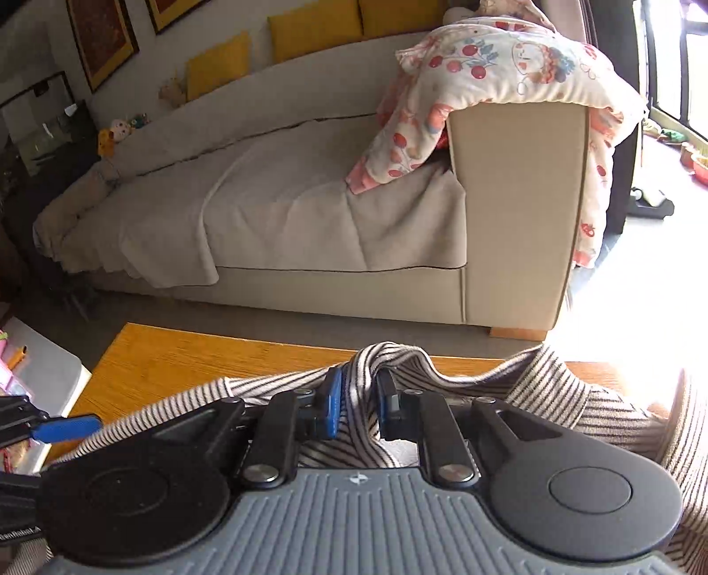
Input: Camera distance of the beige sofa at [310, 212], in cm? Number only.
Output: 64.2
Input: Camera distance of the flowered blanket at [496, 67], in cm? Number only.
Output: 33.9
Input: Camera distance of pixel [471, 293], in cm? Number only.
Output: 67.2
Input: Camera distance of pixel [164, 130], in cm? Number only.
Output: 136.0
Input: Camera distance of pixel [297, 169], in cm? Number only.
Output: 72.0
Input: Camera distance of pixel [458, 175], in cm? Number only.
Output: 50.6
